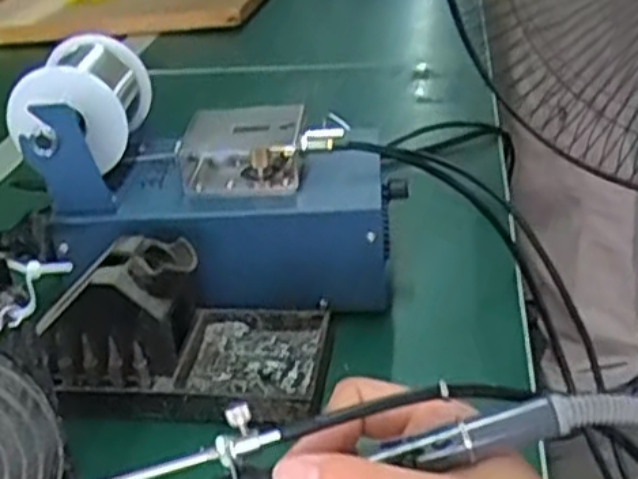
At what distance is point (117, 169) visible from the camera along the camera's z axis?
0.496 meters

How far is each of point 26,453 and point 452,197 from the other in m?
0.290

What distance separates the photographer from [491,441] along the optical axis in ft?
0.914

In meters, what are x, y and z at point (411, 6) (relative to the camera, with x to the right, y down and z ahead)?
(0.137, -0.345, 1.290)

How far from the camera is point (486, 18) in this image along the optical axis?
625 millimetres

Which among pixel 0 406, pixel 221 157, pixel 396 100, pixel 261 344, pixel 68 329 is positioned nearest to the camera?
pixel 0 406

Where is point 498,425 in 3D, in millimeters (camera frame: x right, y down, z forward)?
(57, 59, 276)

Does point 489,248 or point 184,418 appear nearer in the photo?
point 184,418

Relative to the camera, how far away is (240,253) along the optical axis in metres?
0.465

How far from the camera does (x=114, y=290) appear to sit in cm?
40.2

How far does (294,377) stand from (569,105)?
30.6cm

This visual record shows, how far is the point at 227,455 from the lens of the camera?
277 mm

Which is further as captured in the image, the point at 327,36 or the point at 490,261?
the point at 327,36

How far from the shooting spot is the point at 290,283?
47.2cm

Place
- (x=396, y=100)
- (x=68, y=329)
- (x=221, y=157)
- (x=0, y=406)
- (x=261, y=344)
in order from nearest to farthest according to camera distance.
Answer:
(x=0, y=406) < (x=68, y=329) < (x=261, y=344) < (x=221, y=157) < (x=396, y=100)

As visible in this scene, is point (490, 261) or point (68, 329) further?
point (490, 261)

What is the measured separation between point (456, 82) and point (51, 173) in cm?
54.1

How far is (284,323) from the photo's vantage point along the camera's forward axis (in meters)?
0.465

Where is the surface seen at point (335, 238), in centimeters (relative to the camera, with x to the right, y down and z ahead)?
(0.9, 0.0, 45.6)

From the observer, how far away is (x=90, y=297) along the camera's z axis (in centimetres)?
40.3

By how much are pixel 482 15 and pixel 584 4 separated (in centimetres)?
7.6

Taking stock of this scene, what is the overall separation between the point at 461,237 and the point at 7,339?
0.300 metres

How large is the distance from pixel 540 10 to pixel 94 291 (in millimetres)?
430
